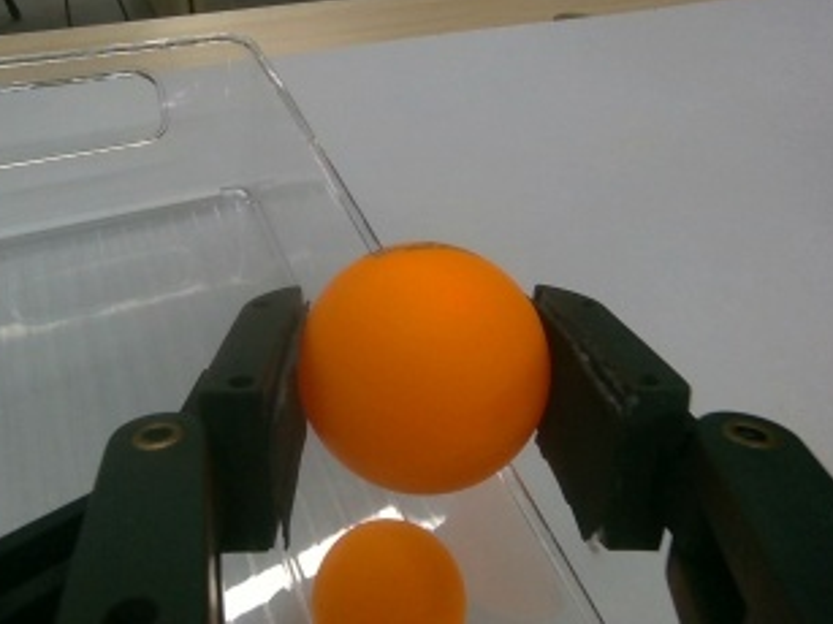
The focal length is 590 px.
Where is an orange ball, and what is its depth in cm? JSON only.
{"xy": [386, 581], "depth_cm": 14.1}
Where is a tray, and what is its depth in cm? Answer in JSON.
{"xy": [55, 202], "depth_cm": 26.0}
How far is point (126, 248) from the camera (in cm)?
25.3
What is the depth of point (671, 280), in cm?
27.8
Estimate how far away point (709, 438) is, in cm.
6.5
